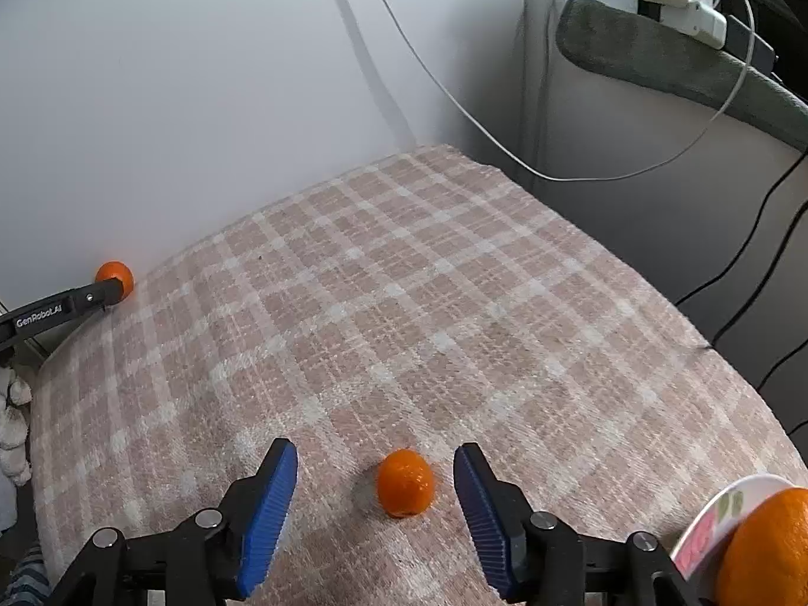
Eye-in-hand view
**In this photo, which way must the small mandarin travel vertically to reach the plaid cloth at (428,315): up or down?**
Up.

**Is the small mandarin too broad to fit between fingers with a 0.05 m opening?**
No.

**The plaid cloth at (428,315) doesn't move, so does the small mandarin have to travel farther from the camera or closer to the camera to get to it?**
Farther.

